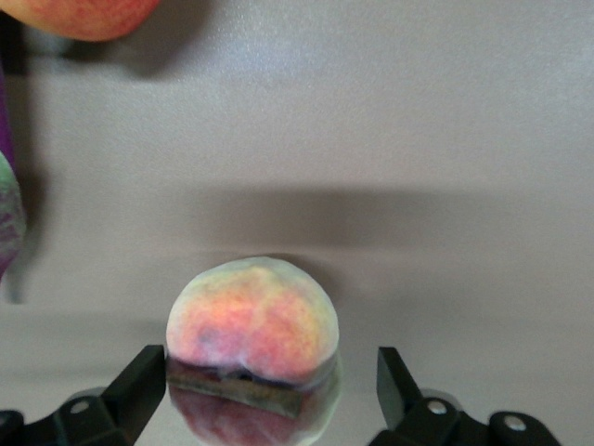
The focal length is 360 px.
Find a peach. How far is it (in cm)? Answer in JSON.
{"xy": [254, 315], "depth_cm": 13.8}
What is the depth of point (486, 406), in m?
0.210
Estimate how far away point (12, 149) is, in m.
0.161
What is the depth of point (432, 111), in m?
0.169
